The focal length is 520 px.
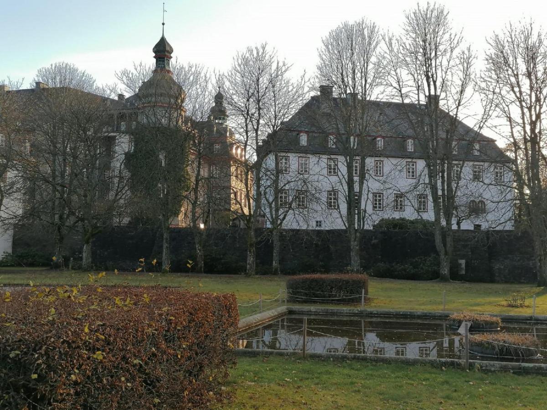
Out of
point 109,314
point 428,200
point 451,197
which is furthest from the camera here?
point 428,200

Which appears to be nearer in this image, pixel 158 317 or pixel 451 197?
pixel 158 317

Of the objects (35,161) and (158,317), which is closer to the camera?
(158,317)

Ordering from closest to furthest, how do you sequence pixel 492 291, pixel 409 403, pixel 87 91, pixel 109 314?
pixel 109 314
pixel 409 403
pixel 492 291
pixel 87 91

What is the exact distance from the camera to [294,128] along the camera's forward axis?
3212 cm

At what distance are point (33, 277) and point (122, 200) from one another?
11.4m

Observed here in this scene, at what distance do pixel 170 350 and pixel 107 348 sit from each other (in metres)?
0.99

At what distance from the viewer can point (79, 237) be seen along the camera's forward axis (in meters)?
34.1

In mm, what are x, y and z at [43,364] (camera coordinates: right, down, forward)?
(-1499, 1039, 3389)

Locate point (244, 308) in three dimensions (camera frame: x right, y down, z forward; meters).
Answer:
(-0.83, 2.97, 14.98)

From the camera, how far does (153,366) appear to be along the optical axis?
15.0 feet

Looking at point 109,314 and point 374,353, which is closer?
point 109,314

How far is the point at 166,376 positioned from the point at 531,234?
27.4 metres

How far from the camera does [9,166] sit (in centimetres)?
2794

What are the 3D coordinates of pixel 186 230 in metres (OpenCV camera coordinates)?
(-5.67, 1.64, 33.81)

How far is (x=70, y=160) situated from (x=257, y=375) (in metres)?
25.8

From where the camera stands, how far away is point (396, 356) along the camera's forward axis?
9.05 meters

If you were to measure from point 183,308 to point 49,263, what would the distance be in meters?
32.5

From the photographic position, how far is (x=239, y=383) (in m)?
7.37

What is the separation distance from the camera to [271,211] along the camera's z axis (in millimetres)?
29250

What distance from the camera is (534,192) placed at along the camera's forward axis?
23.8 metres

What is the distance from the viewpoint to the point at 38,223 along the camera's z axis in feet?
100.0

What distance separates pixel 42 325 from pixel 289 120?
88.6 feet
